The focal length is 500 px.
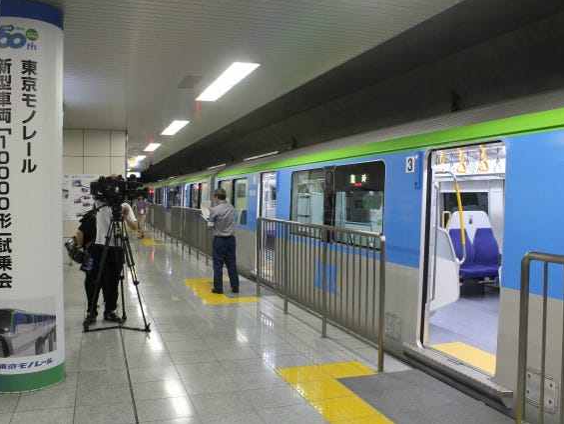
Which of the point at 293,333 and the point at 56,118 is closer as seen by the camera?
the point at 56,118

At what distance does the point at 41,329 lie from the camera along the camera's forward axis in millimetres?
3753

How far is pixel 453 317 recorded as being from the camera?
6.50m

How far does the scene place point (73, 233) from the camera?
10.1 metres

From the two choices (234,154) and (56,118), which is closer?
(56,118)

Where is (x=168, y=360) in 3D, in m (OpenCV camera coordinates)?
(-1.02, 1.33, 4.47)

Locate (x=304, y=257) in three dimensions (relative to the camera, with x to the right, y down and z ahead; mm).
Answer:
(263, 519, 5700)

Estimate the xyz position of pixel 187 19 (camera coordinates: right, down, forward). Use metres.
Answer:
(-0.83, -1.67, 4.34)

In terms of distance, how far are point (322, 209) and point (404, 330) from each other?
2226mm

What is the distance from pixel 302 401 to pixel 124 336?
7.79ft

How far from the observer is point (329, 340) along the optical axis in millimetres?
5178

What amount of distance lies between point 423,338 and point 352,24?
9.58 ft

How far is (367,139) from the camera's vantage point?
5551 mm

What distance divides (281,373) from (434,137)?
2.43 meters

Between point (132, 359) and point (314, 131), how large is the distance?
8.33 m

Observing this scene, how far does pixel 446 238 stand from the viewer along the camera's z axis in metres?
5.47

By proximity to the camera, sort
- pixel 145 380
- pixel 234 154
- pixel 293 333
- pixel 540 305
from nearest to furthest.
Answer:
pixel 540 305
pixel 145 380
pixel 293 333
pixel 234 154

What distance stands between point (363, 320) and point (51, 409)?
2980mm

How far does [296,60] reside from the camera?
568 centimetres

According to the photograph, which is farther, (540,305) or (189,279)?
(189,279)

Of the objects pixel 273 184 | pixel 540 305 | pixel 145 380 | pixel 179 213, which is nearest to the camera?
pixel 540 305

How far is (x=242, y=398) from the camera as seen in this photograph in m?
3.67

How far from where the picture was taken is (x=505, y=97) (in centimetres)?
672
